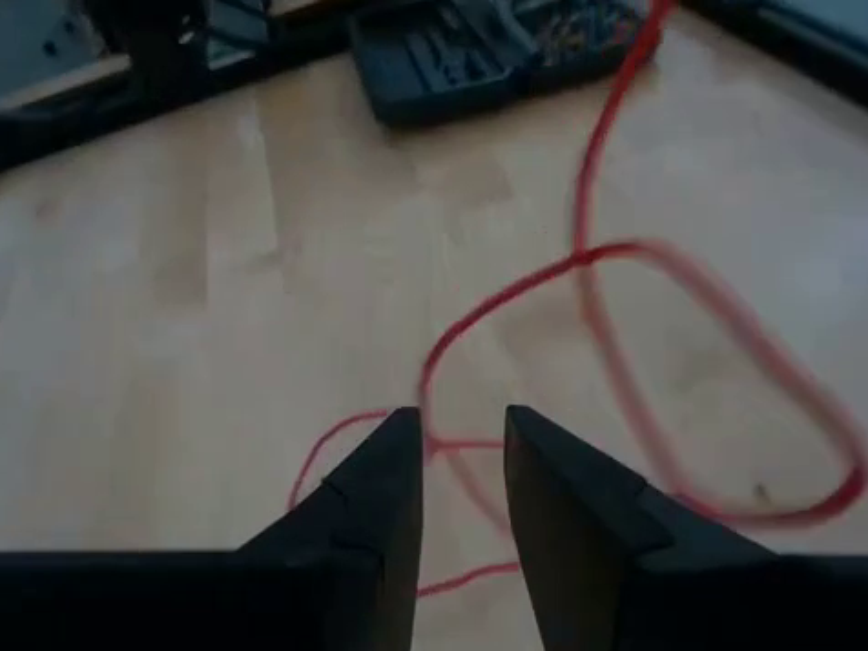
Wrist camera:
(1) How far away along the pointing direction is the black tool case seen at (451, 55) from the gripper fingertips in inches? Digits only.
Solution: 13.7
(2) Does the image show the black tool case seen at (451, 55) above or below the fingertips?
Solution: above
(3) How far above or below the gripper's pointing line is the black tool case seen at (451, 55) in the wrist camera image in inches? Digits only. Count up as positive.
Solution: 3.6
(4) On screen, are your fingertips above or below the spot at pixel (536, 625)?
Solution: above
